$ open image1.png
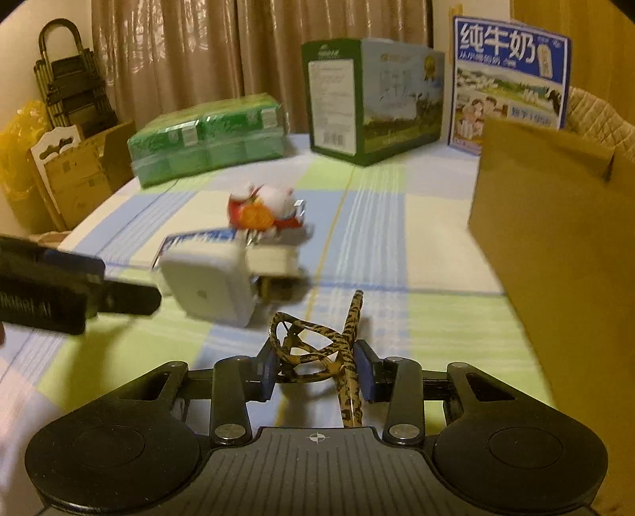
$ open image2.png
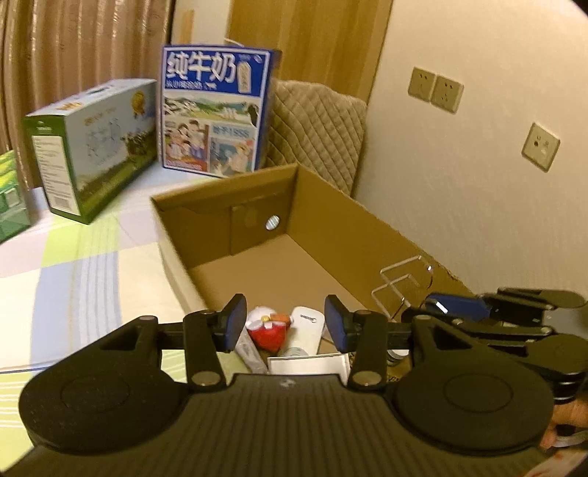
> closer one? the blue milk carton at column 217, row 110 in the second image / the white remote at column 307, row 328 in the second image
Pretty sure it's the white remote.
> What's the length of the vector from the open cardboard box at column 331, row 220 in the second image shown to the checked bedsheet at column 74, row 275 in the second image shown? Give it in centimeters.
It's about 38.7 centimeters.
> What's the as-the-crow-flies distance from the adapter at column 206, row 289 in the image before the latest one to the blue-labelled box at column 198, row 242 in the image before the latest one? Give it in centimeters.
3.4 centimeters or so.
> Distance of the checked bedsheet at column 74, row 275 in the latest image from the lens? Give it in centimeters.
31.2 centimeters from the camera.
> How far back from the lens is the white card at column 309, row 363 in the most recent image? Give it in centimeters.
Around 27.0 centimeters.
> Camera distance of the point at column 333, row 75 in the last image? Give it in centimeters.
68.6 centimeters from the camera.
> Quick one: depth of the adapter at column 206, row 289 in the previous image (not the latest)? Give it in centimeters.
The adapter at column 206, row 289 in the previous image (not the latest) sits about 19.4 centimeters away.
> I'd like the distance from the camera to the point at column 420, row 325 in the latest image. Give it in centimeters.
The camera is 8.7 centimeters from the point at column 420, row 325 in the latest image.
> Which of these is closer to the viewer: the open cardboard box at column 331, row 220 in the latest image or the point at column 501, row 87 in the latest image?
The open cardboard box at column 331, row 220 in the latest image is the nearer one.
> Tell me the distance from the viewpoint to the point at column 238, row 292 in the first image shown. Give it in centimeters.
Maybe 19.0 centimeters.
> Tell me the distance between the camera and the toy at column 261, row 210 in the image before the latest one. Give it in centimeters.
Approximately 24.5 centimeters.
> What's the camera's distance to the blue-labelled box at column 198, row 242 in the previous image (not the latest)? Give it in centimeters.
Maybe 19.8 centimeters.
